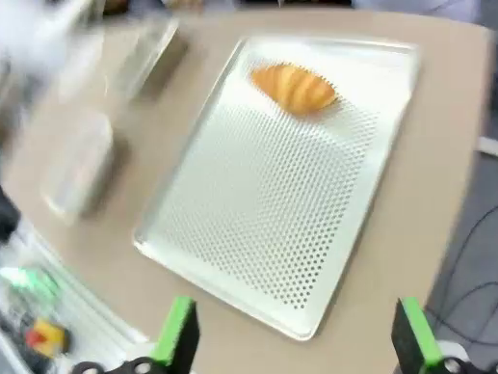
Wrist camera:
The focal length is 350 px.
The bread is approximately 0.063 meters in width.
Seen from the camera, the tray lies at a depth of 0.435 meters.
